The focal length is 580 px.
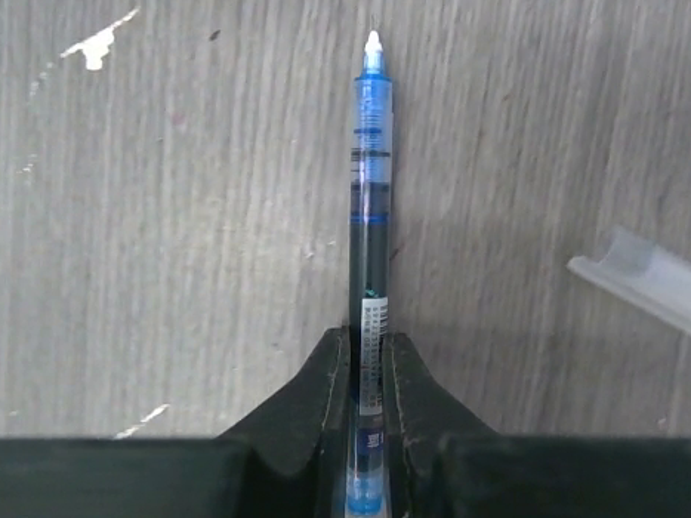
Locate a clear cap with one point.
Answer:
[665, 286]

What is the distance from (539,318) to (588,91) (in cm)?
5.7

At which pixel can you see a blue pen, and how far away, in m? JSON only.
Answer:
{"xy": [370, 194], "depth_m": 0.141}

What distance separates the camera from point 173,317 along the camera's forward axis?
6.24 inches

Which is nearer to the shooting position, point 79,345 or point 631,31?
point 631,31

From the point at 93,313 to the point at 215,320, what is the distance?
3.4cm

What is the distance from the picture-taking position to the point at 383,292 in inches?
5.65

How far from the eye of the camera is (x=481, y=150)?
143 millimetres

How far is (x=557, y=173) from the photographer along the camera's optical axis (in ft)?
0.464

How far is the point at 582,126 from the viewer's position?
0.139 m

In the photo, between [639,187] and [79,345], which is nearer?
[639,187]

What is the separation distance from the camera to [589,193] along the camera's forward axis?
0.141 m

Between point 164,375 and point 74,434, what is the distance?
33 mm

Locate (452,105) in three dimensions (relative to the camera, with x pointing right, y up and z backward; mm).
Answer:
(26, 38, -143)

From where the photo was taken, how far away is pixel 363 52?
0.145 metres

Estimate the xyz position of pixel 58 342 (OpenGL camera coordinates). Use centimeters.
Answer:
(-7.9, -2.3, -16.4)

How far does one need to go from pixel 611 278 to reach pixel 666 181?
0.027m

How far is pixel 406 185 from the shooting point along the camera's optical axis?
147 mm
